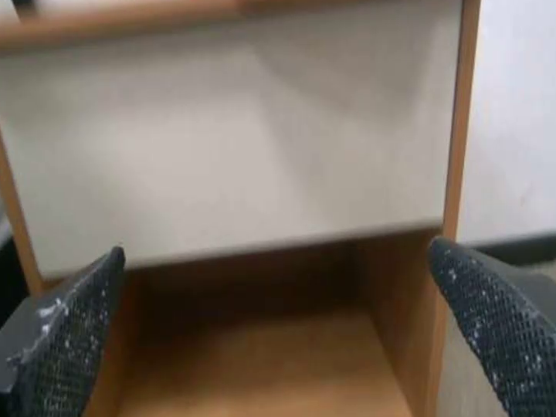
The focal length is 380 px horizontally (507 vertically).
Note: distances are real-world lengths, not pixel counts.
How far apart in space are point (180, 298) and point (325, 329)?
25.3cm

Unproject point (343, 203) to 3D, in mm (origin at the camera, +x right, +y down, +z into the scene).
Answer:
(56, -3, 331)

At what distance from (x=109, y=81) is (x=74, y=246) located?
0.388 feet

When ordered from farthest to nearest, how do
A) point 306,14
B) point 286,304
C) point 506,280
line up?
point 286,304 → point 306,14 → point 506,280

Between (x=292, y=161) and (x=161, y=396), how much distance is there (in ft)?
1.084

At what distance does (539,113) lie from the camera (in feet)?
2.160

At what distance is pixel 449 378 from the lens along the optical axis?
0.589 m

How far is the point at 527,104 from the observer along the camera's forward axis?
65.1cm

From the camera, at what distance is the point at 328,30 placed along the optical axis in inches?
11.08

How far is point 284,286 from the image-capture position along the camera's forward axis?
65.7 centimetres

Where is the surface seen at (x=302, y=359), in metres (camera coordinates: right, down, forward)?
(0.034, 0.162, 0.534)

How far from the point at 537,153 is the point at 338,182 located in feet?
1.757

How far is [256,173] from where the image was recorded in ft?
1.028

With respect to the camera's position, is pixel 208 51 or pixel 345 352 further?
pixel 345 352

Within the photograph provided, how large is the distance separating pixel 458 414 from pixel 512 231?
1.062ft

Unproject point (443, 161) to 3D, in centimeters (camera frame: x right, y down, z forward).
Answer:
(13.9, -2.9, 32.9)

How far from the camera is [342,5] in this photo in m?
0.277

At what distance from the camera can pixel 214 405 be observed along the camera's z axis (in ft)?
1.575

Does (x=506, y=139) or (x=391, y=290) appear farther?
(x=506, y=139)

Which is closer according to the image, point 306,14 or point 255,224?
point 306,14

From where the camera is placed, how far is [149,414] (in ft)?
1.546

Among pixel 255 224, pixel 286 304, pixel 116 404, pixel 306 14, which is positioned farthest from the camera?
pixel 286 304

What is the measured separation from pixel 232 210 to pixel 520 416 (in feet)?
0.837
